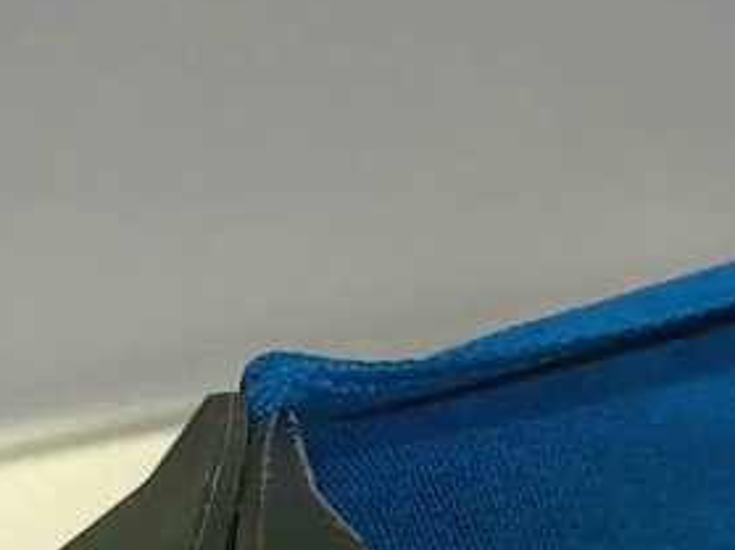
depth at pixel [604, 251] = 88.3 cm
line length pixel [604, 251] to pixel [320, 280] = 26.2 cm
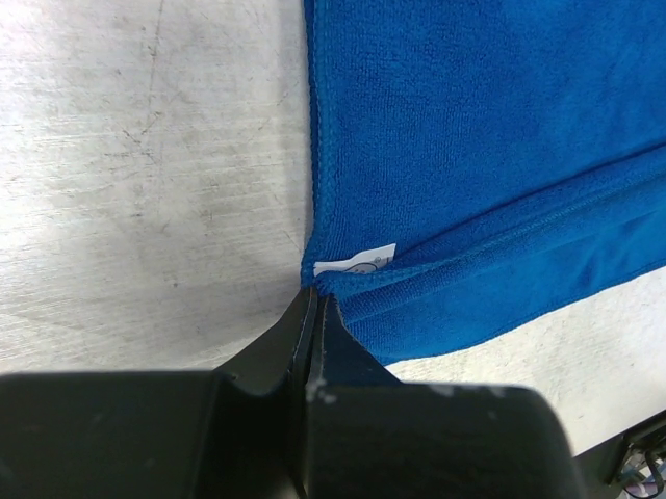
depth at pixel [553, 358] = 26.3 cm
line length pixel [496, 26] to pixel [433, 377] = 16.5 cm
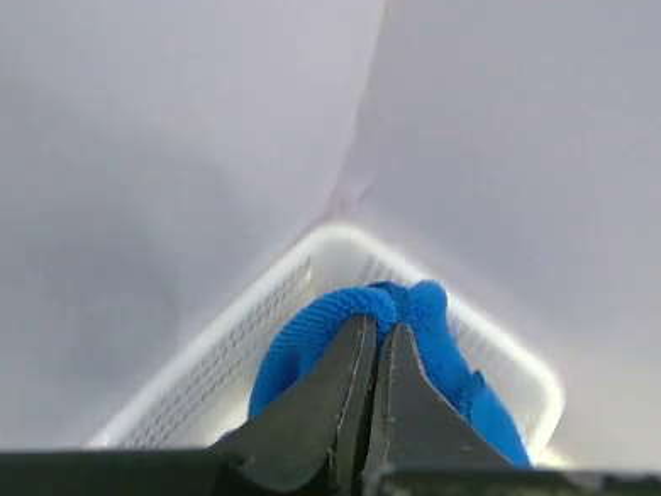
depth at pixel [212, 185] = 43.5 cm
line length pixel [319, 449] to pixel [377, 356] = 4.2 cm
